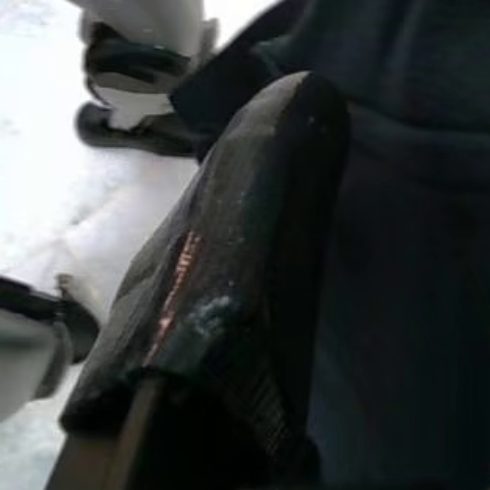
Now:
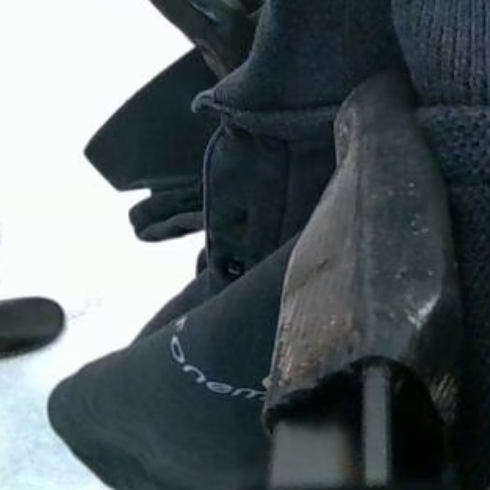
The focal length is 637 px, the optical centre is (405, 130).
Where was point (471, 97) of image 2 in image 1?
moved
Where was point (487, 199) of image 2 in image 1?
moved
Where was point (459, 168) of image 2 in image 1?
moved
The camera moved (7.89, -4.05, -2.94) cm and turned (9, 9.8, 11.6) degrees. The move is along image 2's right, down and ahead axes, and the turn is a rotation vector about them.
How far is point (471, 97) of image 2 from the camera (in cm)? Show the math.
Same point in image 1: it moved, so can't triangulate
Depth by eye ≈ 7.3 cm
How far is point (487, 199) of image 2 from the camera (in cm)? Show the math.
Same point in image 1: it moved, so can't triangulate
Depth by eye ≈ 7.0 cm
